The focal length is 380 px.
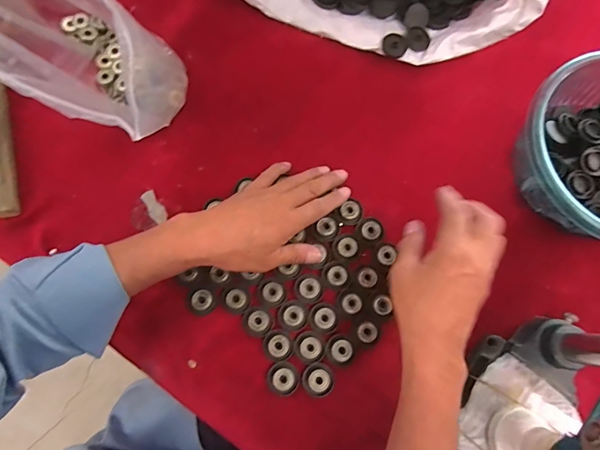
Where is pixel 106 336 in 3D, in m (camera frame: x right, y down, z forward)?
(-0.190, 0.110, 0.374)

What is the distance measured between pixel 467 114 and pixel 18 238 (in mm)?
546

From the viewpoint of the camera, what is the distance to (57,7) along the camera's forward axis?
1.533 ft

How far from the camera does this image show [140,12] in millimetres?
502

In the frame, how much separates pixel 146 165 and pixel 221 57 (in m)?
0.17

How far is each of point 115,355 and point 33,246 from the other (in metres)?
0.78

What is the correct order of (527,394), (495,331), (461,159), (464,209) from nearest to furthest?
(464,209) < (527,394) < (495,331) < (461,159)

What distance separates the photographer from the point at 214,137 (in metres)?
0.46

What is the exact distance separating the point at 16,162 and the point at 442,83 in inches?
20.56

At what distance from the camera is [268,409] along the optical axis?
39.4 cm

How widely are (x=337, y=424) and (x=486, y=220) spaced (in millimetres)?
252

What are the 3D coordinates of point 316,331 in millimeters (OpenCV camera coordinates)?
(18, 115, 406)

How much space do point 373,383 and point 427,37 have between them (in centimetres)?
42.8

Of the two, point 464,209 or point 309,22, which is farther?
point 309,22

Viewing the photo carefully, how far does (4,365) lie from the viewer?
0.31 metres

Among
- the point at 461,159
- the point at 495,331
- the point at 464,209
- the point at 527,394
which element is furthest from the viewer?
the point at 461,159

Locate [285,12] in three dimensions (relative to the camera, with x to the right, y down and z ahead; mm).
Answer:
(-18, -274, 486)

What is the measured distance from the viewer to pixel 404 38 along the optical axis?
18.84 inches

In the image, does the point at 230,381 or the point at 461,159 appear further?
the point at 461,159

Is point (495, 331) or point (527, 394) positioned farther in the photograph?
point (495, 331)

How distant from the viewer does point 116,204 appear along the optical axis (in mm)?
442

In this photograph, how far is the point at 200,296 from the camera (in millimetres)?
409

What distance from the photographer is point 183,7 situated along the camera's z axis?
0.49 meters
